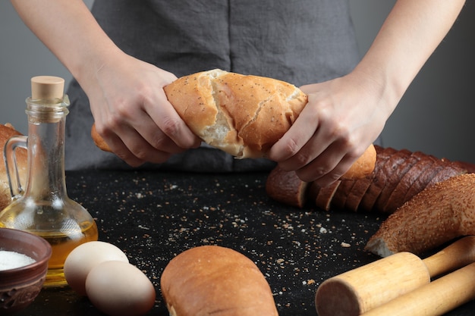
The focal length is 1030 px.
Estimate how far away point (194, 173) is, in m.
1.396
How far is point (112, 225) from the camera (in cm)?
115.7
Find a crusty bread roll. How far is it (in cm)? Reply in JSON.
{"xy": [241, 114], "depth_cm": 102.6}
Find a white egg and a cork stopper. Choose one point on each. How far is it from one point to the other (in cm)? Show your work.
White egg: pixel (89, 261), depth ≈ 94.4 cm
Cork stopper: pixel (47, 87), depth ≈ 96.5 cm
Difference in the image plane ≈ 16.7 cm
Depth difference = 96.5 − 94.4 = 2.1 cm
Straight-line distance = √(difference in the image plane² + depth difference²) = √(16.7² + 2.1²) = 16.8 cm
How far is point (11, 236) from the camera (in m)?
0.927
